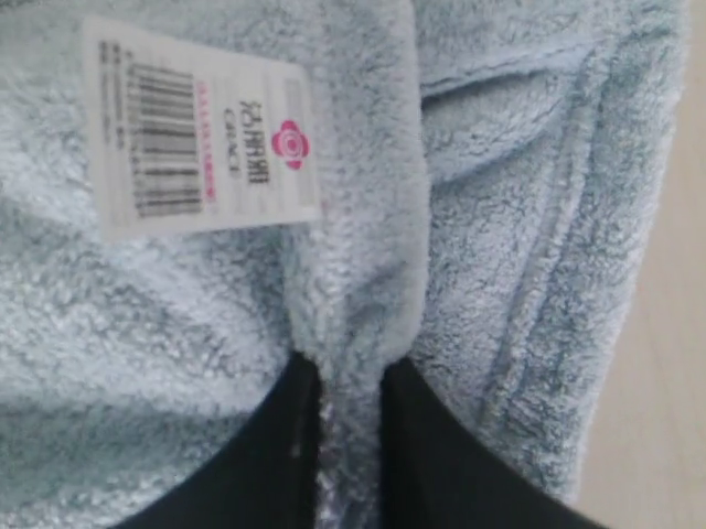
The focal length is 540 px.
Which side of the image centre has room free of the towel at (519, 220), left or right? Left
To slide the towel at (519, 220) toward the centre of the photo, which side of it should you push on, left or right? Right
